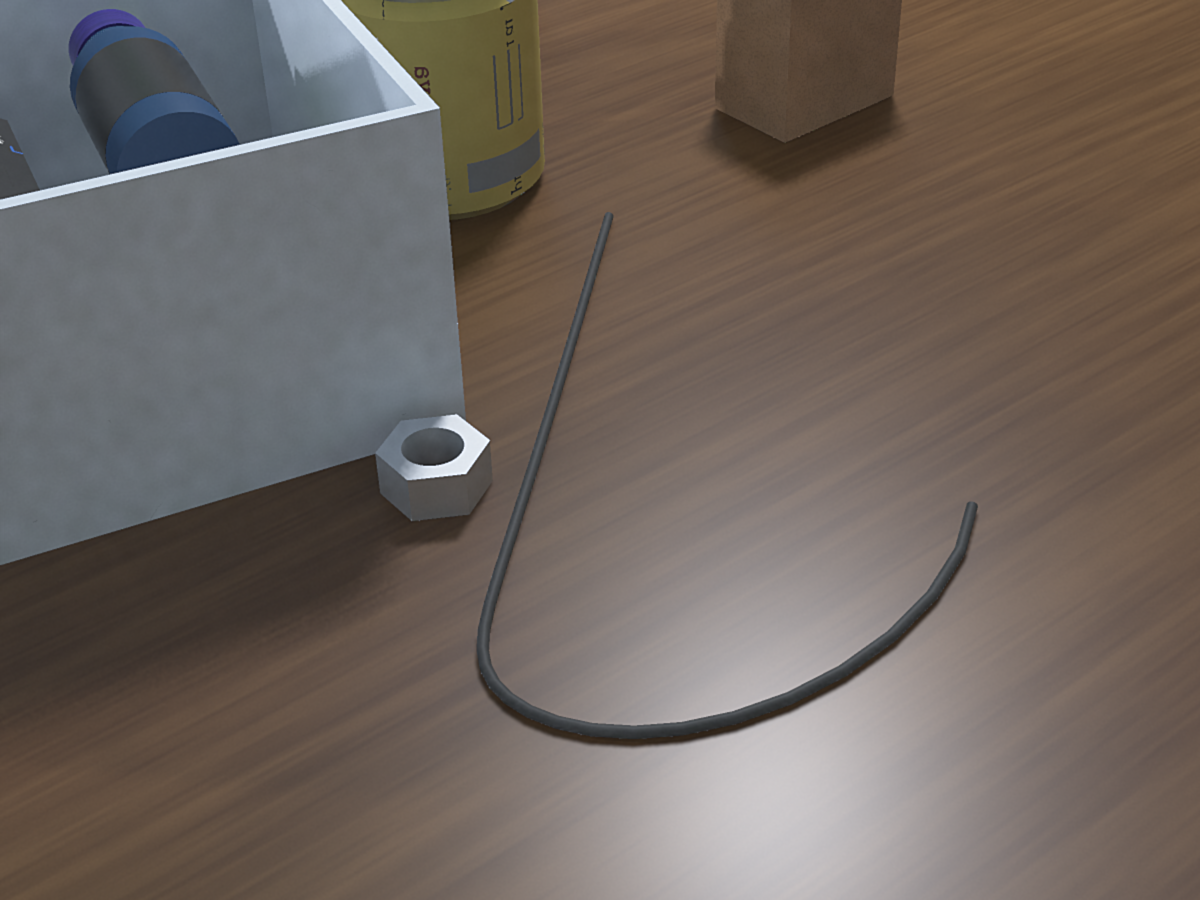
the bottle at (x=140, y=95) camera distance (centimeters): 57.1
shallower of the nut at (x=434, y=467) and the spot at pixel (x=414, y=25): nut at (x=434, y=467)
nearest to cam (the spot at pixel (x=84, y=176)|the spot at pixel (x=442, y=528)): spot at pixel (x=442, y=528)
the spot at pixel (x=271, y=830) distance from lens (centimeters): 46.0
estimated 3D distance, the bottle at (x=140, y=95) to the spot at pixel (x=84, y=176) (centimeters): 13.8
more distant: the spot at pixel (x=1012, y=266) or the spot at pixel (x=427, y=151): spot at pixel (x=1012, y=266)
camera depth of the spot at pixel (x=900, y=58) (centimeters): 82.3
